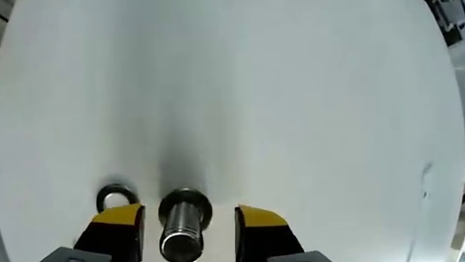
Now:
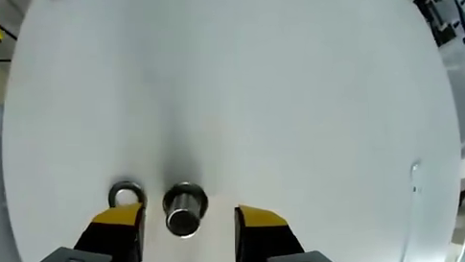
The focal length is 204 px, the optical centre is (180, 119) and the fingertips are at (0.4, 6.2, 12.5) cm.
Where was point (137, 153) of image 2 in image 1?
[130, 151]
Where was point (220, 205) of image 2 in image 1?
[224, 213]
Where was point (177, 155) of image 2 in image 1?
[176, 155]
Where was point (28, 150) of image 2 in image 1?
[14, 146]
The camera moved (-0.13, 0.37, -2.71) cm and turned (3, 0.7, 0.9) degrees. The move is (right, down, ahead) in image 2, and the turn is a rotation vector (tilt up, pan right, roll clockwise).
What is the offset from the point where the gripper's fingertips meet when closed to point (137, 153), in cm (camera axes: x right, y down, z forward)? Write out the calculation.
In image 1: (130, 151)
Lens distortion: small
Corrected for the turn = (130, 151) rotated by (-3, -0.7, -0.9) degrees = (127, 163)
Shift in x = 127 - 137 = -10 px
Pixels from centre = 127 - 180 = -53 px
Depth = (focal length × move right - pixels from centre × move ahead) / shift = (204 × (-0.13) - (-53) × (-2.71)) / (-10) = (-26.52 - 143.63) / (-10) = -170.15 / (-10) = 17.0 cm
Right of the camera = (x - centre x) × depth / focal length = (137 - 180) × 17.0 / 204 = -3.6 cm
Down from the camera = (y - centre y) × depth / focal length = (153 - 119) × 17.0 / 204 = 2.8 cm
From the fingertips = (right, down, depth) - fingertips = (-3.6, 2.8, 17.0) - (0.4, 6.2, 12.5) = (-4.0, -3.4, 4.5) cm
Would closing now pinch that exact spot? no
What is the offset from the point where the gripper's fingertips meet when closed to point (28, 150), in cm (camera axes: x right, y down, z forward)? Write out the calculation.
In image 1: (14, 146)
Lens distortion: too large to triangulate
Depth by eye ≈ 17.9 cm
Right of the camera ≈ -17.0 cm
Down from the camera ≈ 3.4 cm
From the fingertips = (right, down, depth) - fingertips = (-17.0, 3.4, 17.9) - (0.4, 6.2, 12.5) = (-17.4, -2.8, 5.4) cm
Would closing now pinch that exact spot? no
